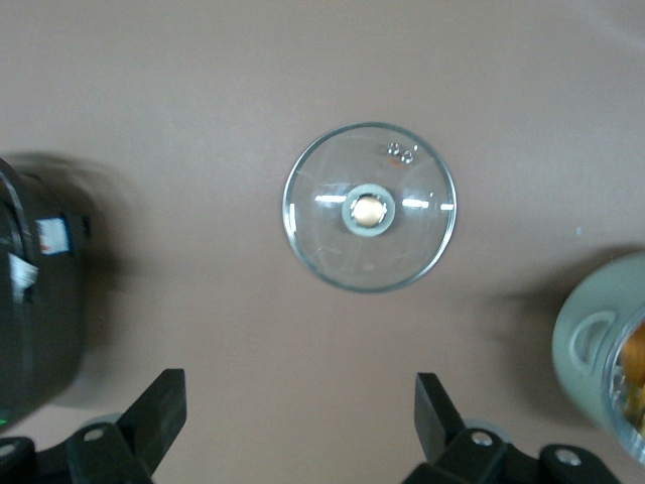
What distance is point [521, 183] from the camera at? Looks like 52.8 centimetres.
What depth would a depth sensor at the camera report for point [99, 213]? Looks like 59.6 centimetres.
Check whether the distance from the camera to point [386, 219] exceeds 35 centimetres. Reply YES or NO. YES
Distance, point [99, 213] to point [164, 222]? approx 10.7 centimetres
Point [434, 263] — depth? The depth is 55.5 centimetres.
Does point [336, 114] sit beyond the 90 centimetres mark from the camera? Reply YES or NO. NO
I'd like the distance from the camera to point [226, 29]. Around 53.9 centimetres.
